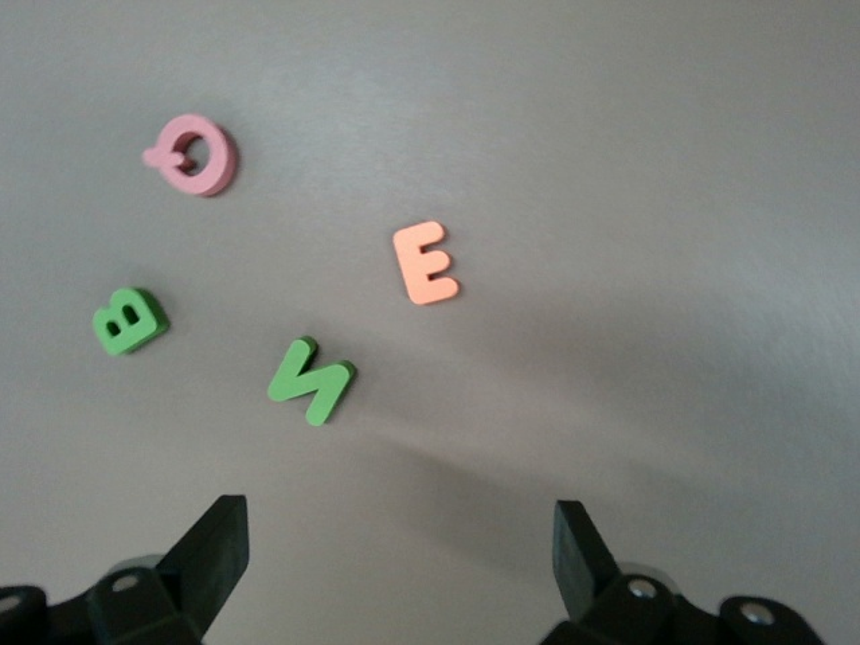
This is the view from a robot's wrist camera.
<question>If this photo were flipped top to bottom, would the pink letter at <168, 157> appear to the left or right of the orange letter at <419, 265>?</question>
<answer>Left</answer>
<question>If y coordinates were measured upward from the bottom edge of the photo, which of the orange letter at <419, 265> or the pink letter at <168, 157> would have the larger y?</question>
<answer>The pink letter</answer>
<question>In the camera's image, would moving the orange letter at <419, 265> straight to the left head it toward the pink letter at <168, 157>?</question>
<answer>Yes</answer>
